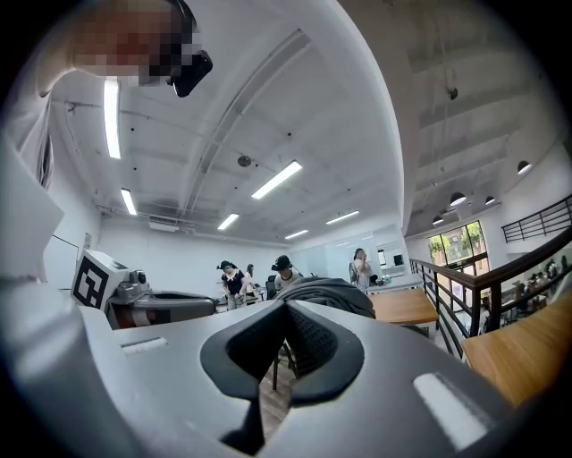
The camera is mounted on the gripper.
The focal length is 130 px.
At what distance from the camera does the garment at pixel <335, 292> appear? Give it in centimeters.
I'd estimate 25.1 cm.
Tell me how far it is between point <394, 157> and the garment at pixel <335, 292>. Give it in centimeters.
roughly 404.7 cm
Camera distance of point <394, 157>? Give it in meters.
Roughly 2.626 m from the viewpoint.
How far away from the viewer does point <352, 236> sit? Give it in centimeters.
That's 486.6 cm.
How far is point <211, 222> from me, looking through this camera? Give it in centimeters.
It's 437.1 cm away.
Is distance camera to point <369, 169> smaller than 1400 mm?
Nope.
